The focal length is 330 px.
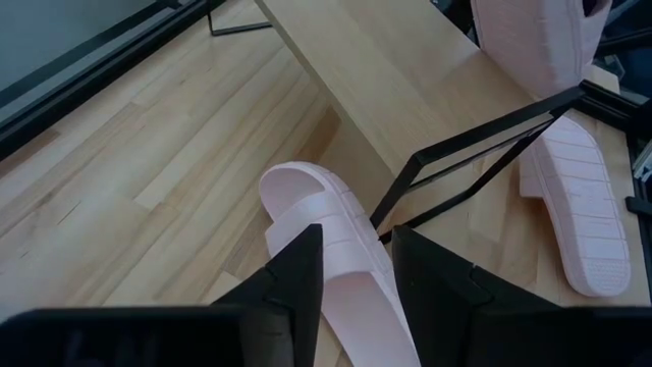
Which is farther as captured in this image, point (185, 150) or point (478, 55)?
point (185, 150)

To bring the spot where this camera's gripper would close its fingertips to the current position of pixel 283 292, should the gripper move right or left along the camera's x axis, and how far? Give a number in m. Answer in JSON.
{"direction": "left", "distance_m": 0.019}

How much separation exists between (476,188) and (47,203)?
1.578 ft

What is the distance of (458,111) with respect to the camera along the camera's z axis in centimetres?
29.3

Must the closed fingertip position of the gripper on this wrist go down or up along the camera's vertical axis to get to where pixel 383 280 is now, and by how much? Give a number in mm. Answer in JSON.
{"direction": "down", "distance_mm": 55}

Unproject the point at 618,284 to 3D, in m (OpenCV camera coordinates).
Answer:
(0.337, 0.114, 0.378)

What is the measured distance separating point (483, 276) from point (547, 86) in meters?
0.305

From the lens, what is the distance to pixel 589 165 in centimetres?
42.2

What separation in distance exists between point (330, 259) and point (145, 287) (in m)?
0.183

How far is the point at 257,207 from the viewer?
37.2cm

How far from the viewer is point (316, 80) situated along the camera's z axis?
0.952 ft

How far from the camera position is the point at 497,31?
1.026ft

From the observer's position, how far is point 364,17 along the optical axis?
344 mm

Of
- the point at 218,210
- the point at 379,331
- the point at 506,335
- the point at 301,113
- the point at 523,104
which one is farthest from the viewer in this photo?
the point at 301,113

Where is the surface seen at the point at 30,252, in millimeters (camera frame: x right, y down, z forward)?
(-275, 61, 301)

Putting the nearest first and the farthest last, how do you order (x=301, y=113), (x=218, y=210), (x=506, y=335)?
(x=506, y=335) → (x=218, y=210) → (x=301, y=113)

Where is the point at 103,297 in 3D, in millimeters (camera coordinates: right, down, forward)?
(-203, 100, 295)

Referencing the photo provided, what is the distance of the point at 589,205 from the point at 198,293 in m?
0.457

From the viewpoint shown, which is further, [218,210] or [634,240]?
[634,240]

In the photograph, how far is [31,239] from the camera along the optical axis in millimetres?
307

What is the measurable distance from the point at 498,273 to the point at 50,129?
543 mm

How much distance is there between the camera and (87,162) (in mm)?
359

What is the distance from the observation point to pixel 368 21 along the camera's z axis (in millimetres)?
341

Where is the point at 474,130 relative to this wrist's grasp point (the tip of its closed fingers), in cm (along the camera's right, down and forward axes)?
(9.3, -5.8, 12.2)

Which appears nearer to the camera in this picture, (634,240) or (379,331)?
(379,331)

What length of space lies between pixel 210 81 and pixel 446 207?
36.3cm

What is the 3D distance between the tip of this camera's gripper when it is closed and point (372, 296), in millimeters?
177
